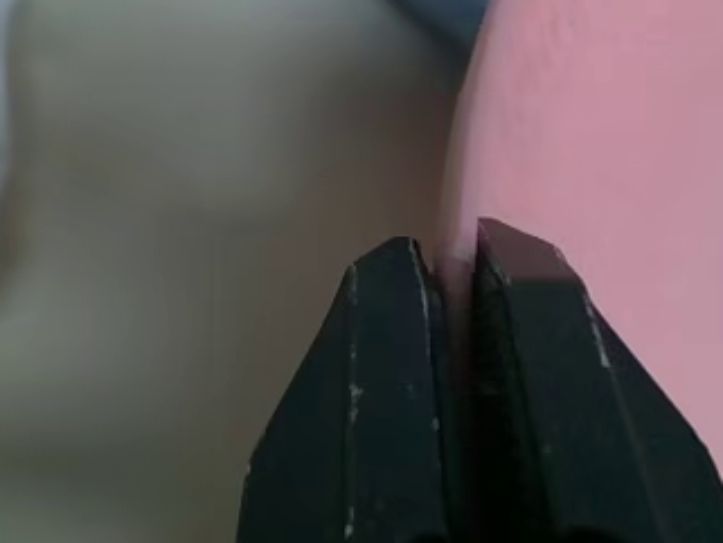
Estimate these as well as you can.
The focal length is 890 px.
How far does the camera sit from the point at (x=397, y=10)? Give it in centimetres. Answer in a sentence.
Along the camera's viewing axis, the point at (x=397, y=10) is 17.6 centimetres out.
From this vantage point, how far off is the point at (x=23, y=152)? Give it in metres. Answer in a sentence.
The z-distance from the camera to the point at (x=23, y=152) is 0.136 metres.
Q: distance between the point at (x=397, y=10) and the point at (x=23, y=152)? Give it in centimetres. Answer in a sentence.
As the crow flies, the point at (x=397, y=10) to the point at (x=23, y=152) is 8.0 centimetres.
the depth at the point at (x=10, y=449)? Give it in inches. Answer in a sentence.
The depth of the point at (x=10, y=449) is 4.8 inches.
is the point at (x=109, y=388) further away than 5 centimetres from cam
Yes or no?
yes
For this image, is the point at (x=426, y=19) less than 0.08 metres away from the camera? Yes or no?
no
